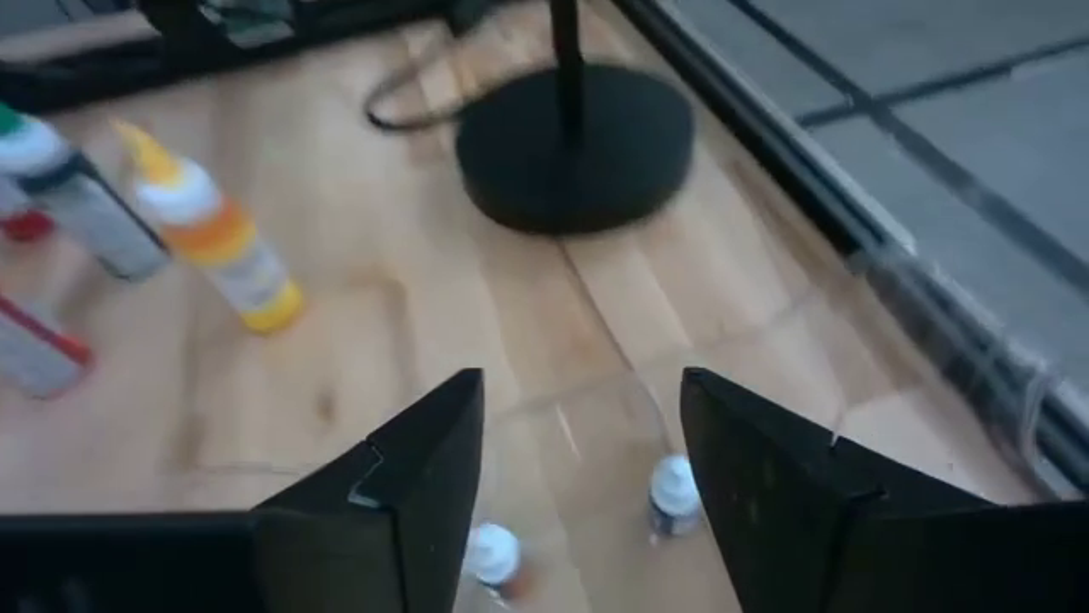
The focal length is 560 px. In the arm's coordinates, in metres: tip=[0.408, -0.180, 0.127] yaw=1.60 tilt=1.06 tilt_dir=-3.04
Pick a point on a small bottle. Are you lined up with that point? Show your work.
Small bottle: at (58, 177)
Where the gripper would land if lowered vertically: (614, 576)
Error right in the picture ≈ -0.267 m
Error up in the picture ≈ 0.175 m
Picture right, in the arm's axes = (cos(yaw), sin(yaw)) = (cos(1.60), sin(1.60)) = (-0.029, 1.000)
Picture up, in the arm's axes = (-sin(yaw), cos(yaw)) = (-1.000, -0.029)
Move = error right * picture right + error up * picture up = -0.267 * (-0.029, 1.000) + 0.175 * (-1.000, -0.029) = (-0.167, -0.272) m
Goal = tip + move = (0.408, -0.180) + (-0.167, -0.272) = (0.241, -0.452) m
Length of the move = sqrt((-0.167)^2 + (-0.272)^2) = 0.319 m
Lined up (within 0.02 m)? 0.319 >= 0.02, so no
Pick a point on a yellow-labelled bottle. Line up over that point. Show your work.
Yellow-labelled bottle: at (206, 227)
Where the gripper would land if lowered vertically: (614, 576)
Error right in the picture ≈ -0.167 m
Error up in the picture ≈ 0.127 m
Picture right, in the arm's axes = (cos(yaw), sin(yaw)) = (cos(1.60), sin(1.60)) = (-0.029, 1.000)
Picture up, in the arm's axes = (-sin(yaw), cos(yaw)) = (-1.000, -0.029)
Move = error right * picture right + error up * picture up = -0.167 * (-0.029, 1.000) + 0.127 * (-1.000, -0.029) = (-0.122, -0.171) m
Goal = tip + move = (0.408, -0.180) + (-0.122, -0.171) = (0.286, -0.351) m
Length of the move = sqrt((-0.122)^2 + (-0.171)^2) = 0.210 m
Lined up before the move (within 0.02 m)? 0.210 >= 0.02, so no
